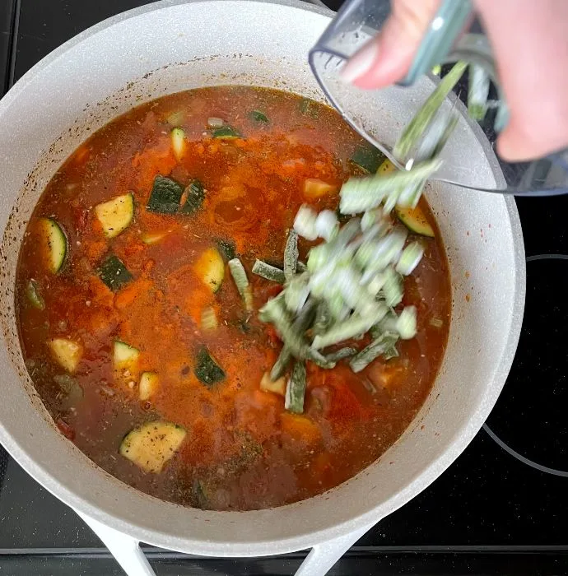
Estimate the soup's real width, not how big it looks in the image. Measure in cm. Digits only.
24.4
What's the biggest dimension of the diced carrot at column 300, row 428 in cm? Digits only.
2.5
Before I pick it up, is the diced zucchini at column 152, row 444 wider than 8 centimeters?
no
